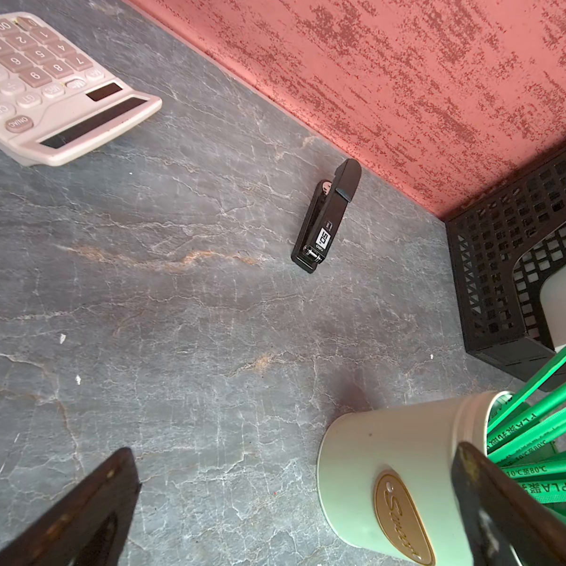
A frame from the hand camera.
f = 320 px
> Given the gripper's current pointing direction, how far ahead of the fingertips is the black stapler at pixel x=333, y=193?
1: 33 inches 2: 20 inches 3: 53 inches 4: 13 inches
4: 13 inches
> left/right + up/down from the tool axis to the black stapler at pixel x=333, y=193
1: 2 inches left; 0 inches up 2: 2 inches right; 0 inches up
2: 2 inches right; 0 inches up
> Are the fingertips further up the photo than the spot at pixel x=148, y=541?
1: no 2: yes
2: yes
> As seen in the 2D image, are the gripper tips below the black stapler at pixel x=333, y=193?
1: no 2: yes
2: yes
